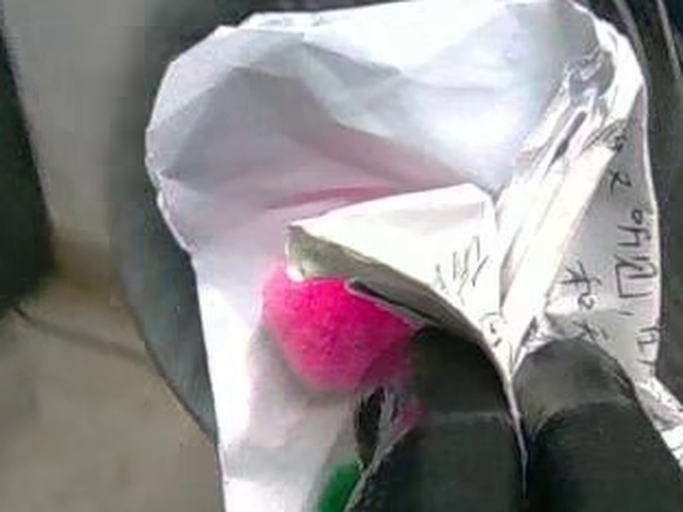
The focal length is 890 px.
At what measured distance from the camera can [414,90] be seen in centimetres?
11.0

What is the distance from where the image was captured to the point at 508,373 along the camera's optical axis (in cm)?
8.0

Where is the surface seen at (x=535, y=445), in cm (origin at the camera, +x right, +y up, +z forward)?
(1.5, -1.5, 6.7)

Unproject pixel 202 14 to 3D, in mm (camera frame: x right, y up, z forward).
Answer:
(-43, 76, 291)

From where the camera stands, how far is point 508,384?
0.248ft

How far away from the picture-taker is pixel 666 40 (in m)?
0.26

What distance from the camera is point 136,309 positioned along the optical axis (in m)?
0.33

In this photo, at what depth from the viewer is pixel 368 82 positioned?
112mm

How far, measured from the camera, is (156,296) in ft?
1.08

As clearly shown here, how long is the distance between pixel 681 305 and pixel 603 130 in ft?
0.66

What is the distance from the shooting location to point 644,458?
6.1cm
